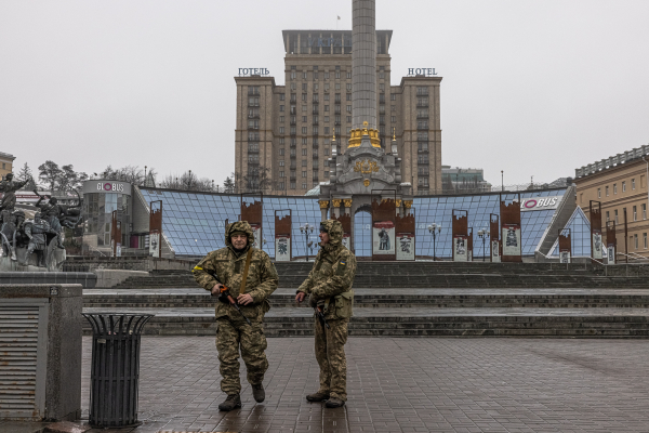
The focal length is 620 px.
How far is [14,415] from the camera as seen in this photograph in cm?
498

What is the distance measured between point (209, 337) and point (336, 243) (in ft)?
22.7

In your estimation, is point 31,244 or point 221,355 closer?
point 221,355

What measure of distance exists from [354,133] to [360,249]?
1073cm

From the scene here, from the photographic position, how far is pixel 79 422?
207 inches

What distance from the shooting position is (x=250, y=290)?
5.97m

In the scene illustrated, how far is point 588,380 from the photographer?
752 centimetres

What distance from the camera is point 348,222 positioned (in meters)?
34.9

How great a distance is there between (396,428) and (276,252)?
29.1 metres

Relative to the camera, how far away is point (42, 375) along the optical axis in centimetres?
500

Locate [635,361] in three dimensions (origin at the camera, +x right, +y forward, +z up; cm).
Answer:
(468, 929, -217)

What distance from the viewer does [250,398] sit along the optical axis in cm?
641

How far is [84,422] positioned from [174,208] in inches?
2133

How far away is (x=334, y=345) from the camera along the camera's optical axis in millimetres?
6145

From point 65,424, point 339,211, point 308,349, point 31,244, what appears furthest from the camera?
point 339,211

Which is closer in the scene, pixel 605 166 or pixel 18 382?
pixel 18 382

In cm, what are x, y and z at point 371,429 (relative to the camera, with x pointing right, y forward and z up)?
(40, 522, -180)

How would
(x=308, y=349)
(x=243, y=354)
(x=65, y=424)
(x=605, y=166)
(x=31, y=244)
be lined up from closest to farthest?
(x=65, y=424)
(x=243, y=354)
(x=308, y=349)
(x=31, y=244)
(x=605, y=166)

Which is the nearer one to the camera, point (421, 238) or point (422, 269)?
point (422, 269)

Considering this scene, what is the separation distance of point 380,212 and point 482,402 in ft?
88.2

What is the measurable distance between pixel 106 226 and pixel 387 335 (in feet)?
165

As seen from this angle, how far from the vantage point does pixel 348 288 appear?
20.6 ft

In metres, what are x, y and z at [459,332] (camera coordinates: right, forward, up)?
(2.75, 12.62, -2.38)
